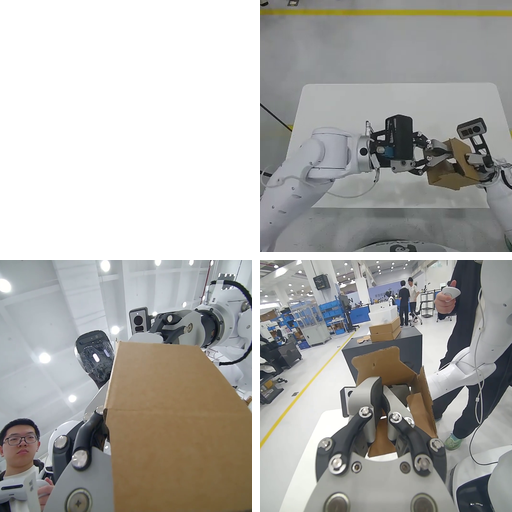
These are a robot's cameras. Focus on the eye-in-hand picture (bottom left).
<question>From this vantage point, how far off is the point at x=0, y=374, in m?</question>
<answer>approx. 2.973 meters</answer>
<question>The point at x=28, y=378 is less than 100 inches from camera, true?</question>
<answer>no</answer>
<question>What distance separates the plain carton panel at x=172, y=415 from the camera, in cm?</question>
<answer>approx. 5.9 centimeters</answer>
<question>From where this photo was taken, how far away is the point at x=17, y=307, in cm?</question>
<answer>approx. 263.6 centimeters</answer>
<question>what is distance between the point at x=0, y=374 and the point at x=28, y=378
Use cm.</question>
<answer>approx. 66.8 centimeters</answer>
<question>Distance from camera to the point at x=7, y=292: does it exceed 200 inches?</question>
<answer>no</answer>
